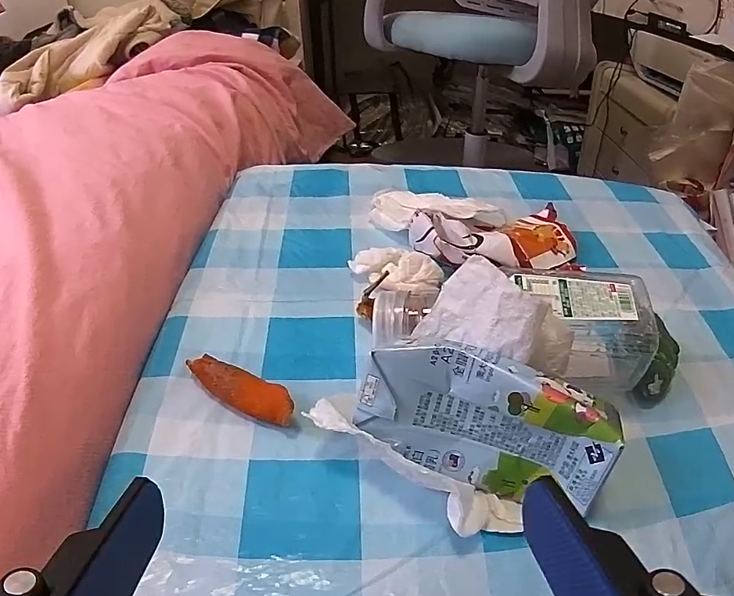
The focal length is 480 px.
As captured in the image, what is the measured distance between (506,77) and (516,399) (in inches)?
27.20

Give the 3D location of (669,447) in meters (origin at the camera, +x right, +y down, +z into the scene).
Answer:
(0.177, 0.081, 0.230)

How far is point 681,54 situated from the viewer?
86.1 cm

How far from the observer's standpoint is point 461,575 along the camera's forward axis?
0.595 ft

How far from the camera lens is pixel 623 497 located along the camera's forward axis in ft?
0.682

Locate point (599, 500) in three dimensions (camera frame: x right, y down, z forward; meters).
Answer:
(0.119, 0.098, 0.207)

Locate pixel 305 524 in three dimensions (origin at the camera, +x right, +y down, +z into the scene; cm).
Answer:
(-2.7, 10.2, 20.1)

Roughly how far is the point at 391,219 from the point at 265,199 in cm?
11.9

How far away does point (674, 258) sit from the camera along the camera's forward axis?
377 millimetres

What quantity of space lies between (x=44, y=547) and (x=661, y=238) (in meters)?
0.523

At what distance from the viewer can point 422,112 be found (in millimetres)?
1515

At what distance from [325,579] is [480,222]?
27.5cm

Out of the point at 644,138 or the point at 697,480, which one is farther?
the point at 644,138

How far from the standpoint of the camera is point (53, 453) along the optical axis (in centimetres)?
19.5

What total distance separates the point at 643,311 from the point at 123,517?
0.821 ft

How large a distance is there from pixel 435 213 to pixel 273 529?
24.2 centimetres

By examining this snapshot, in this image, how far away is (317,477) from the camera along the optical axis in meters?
0.221

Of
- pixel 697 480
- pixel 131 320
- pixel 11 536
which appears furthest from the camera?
pixel 131 320

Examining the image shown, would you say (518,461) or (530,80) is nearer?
(518,461)

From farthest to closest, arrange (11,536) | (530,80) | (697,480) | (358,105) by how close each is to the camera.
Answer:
(358,105) → (530,80) → (697,480) → (11,536)

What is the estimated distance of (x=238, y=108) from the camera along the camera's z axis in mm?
562

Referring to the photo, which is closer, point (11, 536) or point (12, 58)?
point (11, 536)

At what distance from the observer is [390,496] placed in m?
0.214
